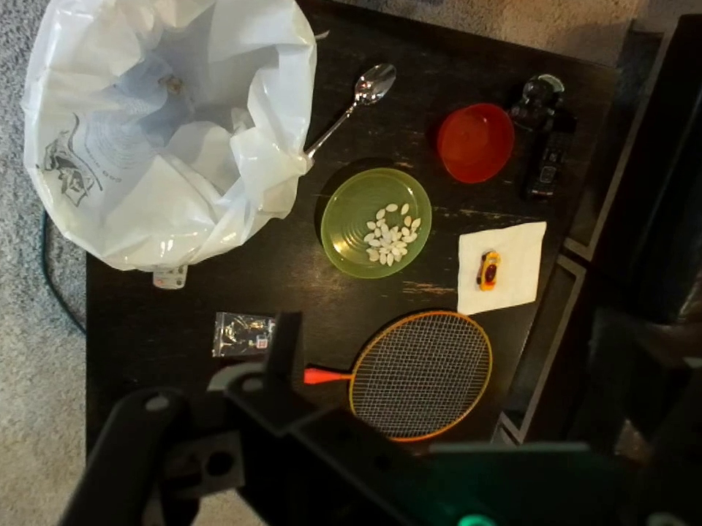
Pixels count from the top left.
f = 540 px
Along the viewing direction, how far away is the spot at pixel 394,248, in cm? Measured from the camera, the spot at pixel 394,248 is 89.2 centimetres away.
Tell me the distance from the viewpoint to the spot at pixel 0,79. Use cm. In this image, the depth of the spot at pixel 0,79 is roughly 101.7 centimetres.
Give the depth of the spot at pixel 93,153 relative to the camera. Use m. In this image, the depth of the spot at pixel 93,153 is roughly 0.521 metres.
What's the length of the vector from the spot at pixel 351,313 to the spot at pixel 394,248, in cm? The spot at pixel 394,248 lies at a distance from the spot at pixel 351,313 of about 13.8 centimetres.
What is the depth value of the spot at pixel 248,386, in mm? The z-distance from the camera to the spot at pixel 248,386 is 113 millimetres.
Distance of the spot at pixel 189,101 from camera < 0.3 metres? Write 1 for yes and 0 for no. 0
